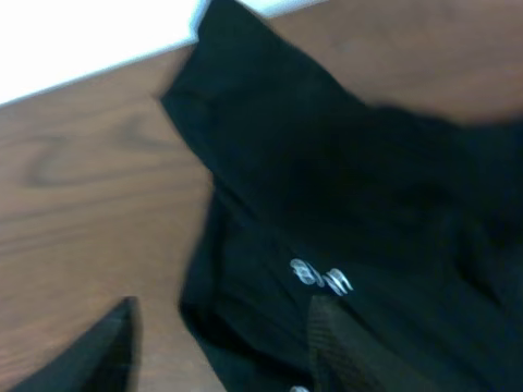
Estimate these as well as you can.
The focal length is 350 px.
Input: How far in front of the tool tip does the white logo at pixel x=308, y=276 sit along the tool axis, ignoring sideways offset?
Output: Roughly 11 centimetres ahead of the tips.
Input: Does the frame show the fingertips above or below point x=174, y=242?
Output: In the frame, the fingertips are below point x=174, y=242.
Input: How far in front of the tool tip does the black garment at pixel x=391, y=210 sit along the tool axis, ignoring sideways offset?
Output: Roughly 13 centimetres ahead of the tips.
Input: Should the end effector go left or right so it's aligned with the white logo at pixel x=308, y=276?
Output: Right, I think.
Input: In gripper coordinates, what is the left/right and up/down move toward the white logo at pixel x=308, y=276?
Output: Go 5 centimetres right and 7 centimetres down.
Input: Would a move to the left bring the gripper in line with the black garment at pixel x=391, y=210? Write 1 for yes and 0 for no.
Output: 0
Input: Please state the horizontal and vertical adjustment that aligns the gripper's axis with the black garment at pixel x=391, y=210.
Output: Go 11 centimetres right and 3 centimetres down.
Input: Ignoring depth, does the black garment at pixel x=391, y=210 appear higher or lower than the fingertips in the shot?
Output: In the shot, the black garment at pixel x=391, y=210 appears higher than the fingertips.
